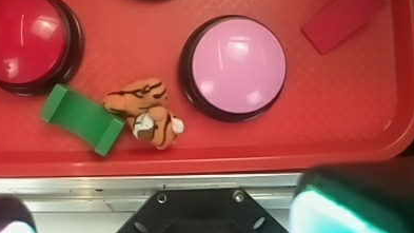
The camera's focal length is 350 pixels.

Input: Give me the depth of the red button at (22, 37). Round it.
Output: roughly 25 cm
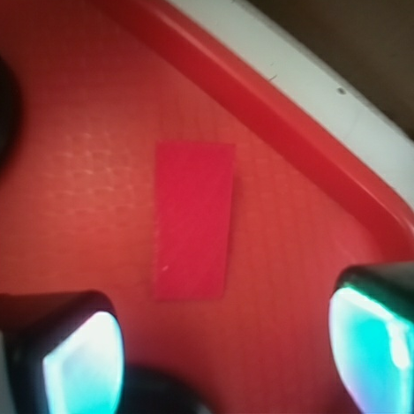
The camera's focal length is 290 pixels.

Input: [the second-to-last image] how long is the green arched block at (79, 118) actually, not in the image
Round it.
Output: roughly 6 cm
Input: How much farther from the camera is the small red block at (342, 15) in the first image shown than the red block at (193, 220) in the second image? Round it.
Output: 17 cm
